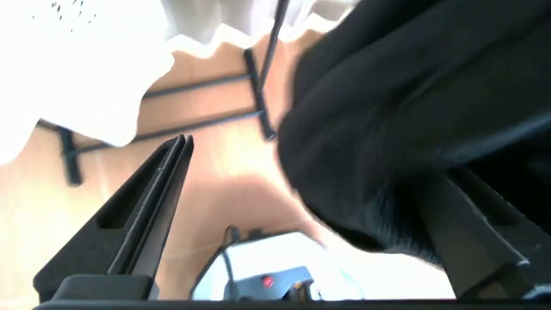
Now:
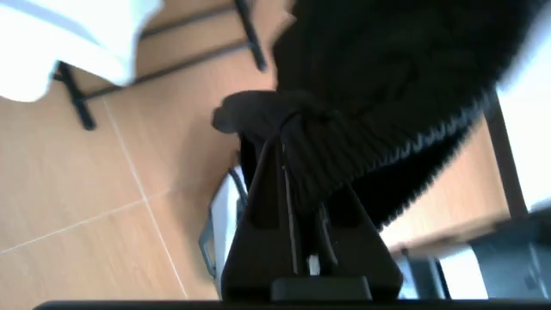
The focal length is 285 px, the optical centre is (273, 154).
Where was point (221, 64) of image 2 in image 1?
[226, 129]
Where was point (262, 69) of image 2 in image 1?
[268, 137]
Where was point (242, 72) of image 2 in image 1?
[247, 141]
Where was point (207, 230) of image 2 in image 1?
out of view
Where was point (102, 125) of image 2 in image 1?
[89, 180]
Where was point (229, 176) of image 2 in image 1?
[219, 256]
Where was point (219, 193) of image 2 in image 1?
[206, 275]
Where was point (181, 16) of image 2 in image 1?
[191, 80]
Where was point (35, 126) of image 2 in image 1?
[17, 177]
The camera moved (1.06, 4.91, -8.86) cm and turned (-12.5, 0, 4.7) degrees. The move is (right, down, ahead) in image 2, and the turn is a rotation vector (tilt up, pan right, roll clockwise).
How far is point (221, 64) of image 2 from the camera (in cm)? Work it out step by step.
In image 1: (226, 129)
Lens distortion: small
Without the rotation = (226, 129) rotated by (12.5, 0, -4.7) degrees = (219, 68)
Shift in y = 68 - 64 = 4 px, too small to triangulate
Estimated depth ~ 120.4 cm
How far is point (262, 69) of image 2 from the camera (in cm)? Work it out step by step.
In image 1: (268, 137)
Lens distortion: small
Without the rotation = (268, 137) rotated by (12.5, 0, -4.7) degrees = (264, 73)
Shift in y = 73 - 69 = 4 px, too small to triangulate
Estimated depth ~ 121.4 cm
